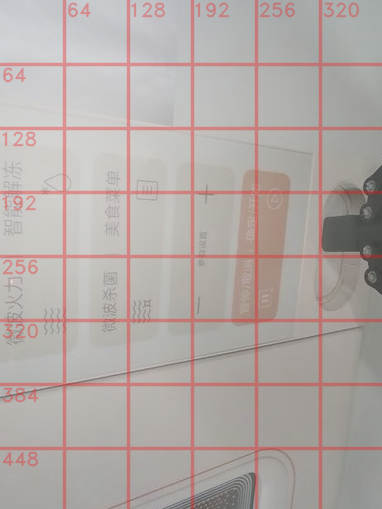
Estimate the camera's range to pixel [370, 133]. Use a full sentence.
The depth at pixel [370, 133] is 19.4 cm.

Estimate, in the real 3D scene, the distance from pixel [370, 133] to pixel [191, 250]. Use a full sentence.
The distance separating pixel [370, 133] and pixel [191, 250] is roughly 13.6 cm.

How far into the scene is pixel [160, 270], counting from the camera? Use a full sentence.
The distance from the camera to pixel [160, 270] is 12.0 cm.

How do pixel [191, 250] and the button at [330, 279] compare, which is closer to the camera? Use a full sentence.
Comparing pixel [191, 250] and the button at [330, 279], the smaller distance from the camera belongs to pixel [191, 250].

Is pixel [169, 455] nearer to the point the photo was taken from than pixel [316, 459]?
Yes.

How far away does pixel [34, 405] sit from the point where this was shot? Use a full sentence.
Pixel [34, 405] appears at a camera distance of 10.8 cm.

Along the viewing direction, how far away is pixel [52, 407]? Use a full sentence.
Measured from the camera, pixel [52, 407] is 11.1 cm away.

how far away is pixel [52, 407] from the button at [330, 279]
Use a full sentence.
In the real scene, the button at [330, 279] and pixel [52, 407] are separated by 12.5 cm, point to point.

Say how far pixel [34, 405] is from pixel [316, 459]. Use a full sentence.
Pixel [316, 459] lies at a distance from pixel [34, 405] of about 14.7 cm.

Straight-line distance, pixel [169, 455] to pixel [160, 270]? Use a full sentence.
Taking depth into account, pixel [169, 455] and pixel [160, 270] are 7.2 cm apart.

